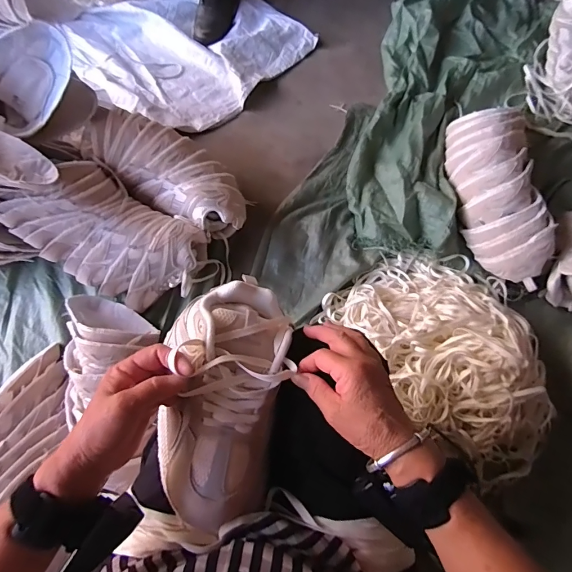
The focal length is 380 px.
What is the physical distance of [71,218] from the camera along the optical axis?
2.575ft

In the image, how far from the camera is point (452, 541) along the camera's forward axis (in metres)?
0.304

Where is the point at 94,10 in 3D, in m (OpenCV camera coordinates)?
(-0.603, -0.870, 1.205)

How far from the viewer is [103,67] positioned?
45.75 inches

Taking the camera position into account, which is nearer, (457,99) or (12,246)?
(12,246)

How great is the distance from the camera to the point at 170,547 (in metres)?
0.371

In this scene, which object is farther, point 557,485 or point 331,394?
point 557,485

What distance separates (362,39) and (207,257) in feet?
2.897

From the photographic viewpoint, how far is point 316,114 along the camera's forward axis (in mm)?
1081

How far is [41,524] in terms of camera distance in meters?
0.302

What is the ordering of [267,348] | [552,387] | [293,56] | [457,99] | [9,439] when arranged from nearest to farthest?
[267,348]
[9,439]
[552,387]
[457,99]
[293,56]

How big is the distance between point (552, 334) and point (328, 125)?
766 millimetres

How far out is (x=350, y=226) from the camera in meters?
0.941

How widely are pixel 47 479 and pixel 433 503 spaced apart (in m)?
0.311

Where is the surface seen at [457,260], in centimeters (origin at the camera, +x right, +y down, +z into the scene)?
(40.6, -6.1, 90.3)

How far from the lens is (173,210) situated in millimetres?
864

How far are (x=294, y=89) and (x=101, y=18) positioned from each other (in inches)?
26.30

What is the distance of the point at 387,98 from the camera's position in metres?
1.017

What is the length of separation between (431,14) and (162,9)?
0.816m

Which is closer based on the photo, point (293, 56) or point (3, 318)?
point (3, 318)

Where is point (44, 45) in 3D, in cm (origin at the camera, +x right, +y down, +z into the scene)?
(-46.6, -46.4, 73.8)

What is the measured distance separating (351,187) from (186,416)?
2.292ft

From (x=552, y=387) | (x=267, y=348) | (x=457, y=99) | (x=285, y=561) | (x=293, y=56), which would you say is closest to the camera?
(x=285, y=561)
